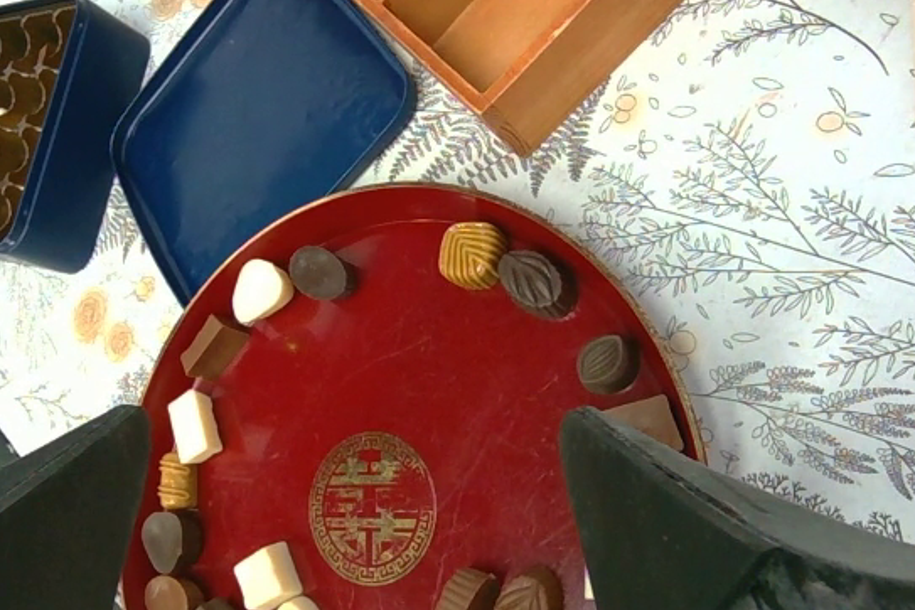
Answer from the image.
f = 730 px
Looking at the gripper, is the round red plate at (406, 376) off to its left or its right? Right.
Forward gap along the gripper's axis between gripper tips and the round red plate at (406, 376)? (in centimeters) 12.4 cm.
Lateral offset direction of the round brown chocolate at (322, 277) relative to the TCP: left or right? Left.
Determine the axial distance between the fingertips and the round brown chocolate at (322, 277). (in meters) 0.174 m.
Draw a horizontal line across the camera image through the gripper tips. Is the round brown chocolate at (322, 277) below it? No.
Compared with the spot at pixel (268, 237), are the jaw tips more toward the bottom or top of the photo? Bottom.
